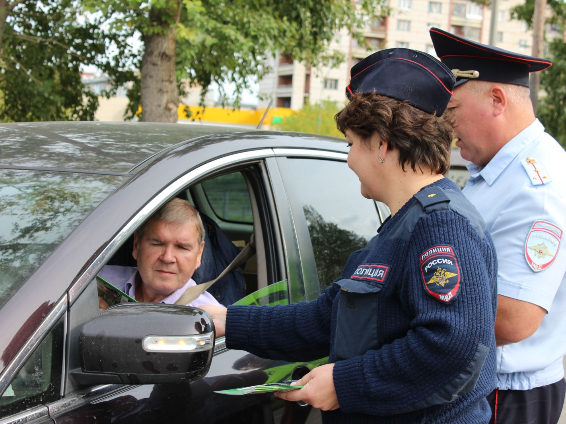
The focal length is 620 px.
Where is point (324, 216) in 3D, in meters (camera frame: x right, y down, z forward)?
(0.16, 0.02, 2.40)

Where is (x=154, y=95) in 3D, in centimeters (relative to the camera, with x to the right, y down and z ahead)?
(-179, -163, 867)

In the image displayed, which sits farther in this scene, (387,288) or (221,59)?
(221,59)

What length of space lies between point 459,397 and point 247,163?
100cm

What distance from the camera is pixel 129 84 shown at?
37.9 ft

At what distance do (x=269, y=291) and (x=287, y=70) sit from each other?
77872mm

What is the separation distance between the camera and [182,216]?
2261mm

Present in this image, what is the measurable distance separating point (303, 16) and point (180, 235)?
8645mm

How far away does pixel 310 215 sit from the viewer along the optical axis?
2306mm

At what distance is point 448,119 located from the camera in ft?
5.08

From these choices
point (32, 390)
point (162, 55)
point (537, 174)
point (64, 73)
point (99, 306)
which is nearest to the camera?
point (32, 390)

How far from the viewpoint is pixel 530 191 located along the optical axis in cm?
181

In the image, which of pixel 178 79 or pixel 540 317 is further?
pixel 178 79

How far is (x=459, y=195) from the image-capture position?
58.2 inches

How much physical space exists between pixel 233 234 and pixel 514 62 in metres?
1.93

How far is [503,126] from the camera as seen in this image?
2.01 meters

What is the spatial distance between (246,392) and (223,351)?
0.39 meters

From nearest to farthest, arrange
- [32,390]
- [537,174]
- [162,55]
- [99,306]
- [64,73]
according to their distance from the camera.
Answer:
[32,390] → [99,306] → [537,174] → [162,55] → [64,73]

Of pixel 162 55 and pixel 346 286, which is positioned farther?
pixel 162 55

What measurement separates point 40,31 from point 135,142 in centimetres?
949

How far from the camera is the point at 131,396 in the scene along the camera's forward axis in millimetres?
1484

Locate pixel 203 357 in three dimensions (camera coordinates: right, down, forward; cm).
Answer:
(-17, 32, 137)

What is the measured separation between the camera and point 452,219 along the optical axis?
136 cm
